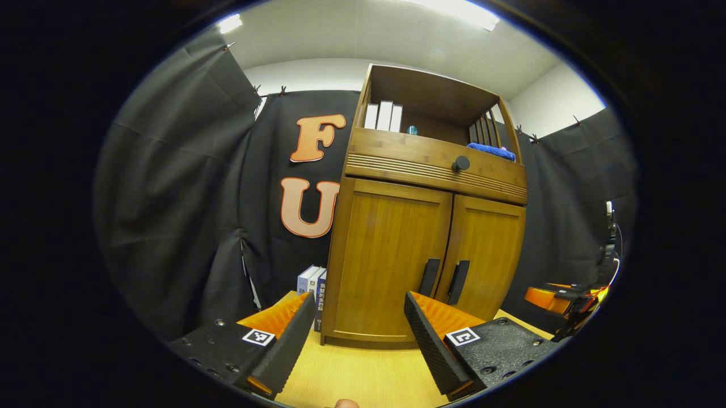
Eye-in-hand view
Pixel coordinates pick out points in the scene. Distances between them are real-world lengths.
point (x=319, y=129) distance from point (x=391, y=75) - 48.0cm
point (x=391, y=75) rearward offset from point (x=435, y=179) - 15.2cm
camera-to-point (x=270, y=140) distance - 86.1cm
point (x=216, y=236)/point (x=319, y=129) closer to camera - Point (x=216, y=236)
point (x=507, y=220) camera range - 38.4cm
